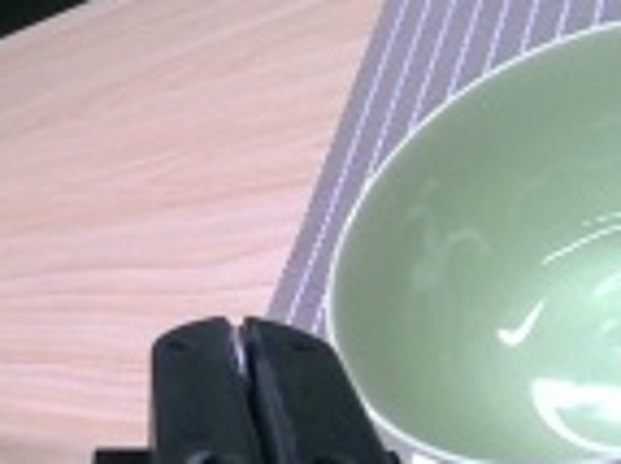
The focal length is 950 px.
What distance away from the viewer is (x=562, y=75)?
264 mm

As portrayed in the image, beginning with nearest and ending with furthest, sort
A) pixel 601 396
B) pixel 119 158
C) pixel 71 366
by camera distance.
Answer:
pixel 601 396 → pixel 71 366 → pixel 119 158

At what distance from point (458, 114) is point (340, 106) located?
0.153m

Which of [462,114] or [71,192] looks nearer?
[462,114]

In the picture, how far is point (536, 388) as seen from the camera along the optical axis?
27.2 cm

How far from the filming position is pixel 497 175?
0.276m

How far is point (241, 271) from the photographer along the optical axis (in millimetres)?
393

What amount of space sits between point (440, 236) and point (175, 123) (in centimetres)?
24.6

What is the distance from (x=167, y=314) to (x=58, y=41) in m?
0.316

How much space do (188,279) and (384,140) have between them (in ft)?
0.326

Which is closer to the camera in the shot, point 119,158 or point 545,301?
point 545,301

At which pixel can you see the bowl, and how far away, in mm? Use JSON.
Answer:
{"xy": [610, 262], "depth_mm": 281}

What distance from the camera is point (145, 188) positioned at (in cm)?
47.1

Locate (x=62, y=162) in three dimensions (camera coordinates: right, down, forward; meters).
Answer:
(-0.143, -0.041, 0.537)

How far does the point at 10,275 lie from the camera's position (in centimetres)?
49.7

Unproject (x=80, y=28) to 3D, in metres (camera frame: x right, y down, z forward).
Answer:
(-0.155, -0.138, 0.634)

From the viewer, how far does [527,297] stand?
0.283m

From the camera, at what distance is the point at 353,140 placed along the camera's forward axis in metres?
0.400
